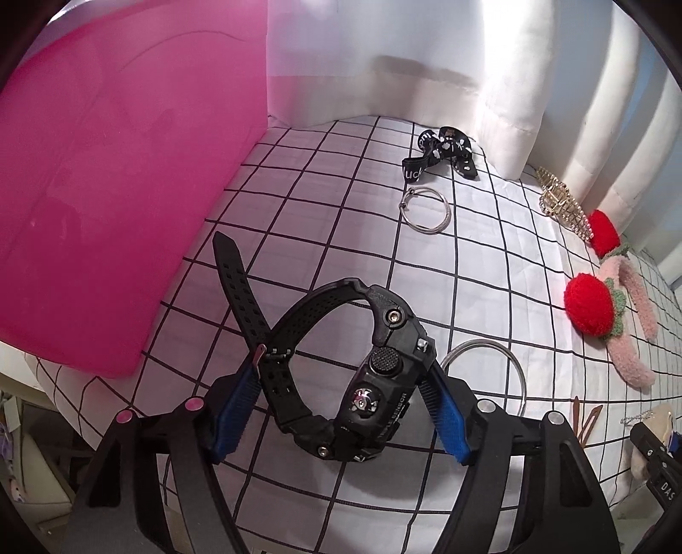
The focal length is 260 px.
Prompt: Which sits further from the lens, the checked cloth at x=341, y=205 or the surface at x=175, y=299?
Response: the checked cloth at x=341, y=205

Prompt: Estimate the real-world distance between the surface at x=251, y=168 and the checked cloth at x=341, y=205. Give it in m. Roughly is fine.
Response: 0.10 metres

Prompt: Which is further off, the black watch at x=341, y=375 or the surface at x=374, y=313?
Response: the black watch at x=341, y=375

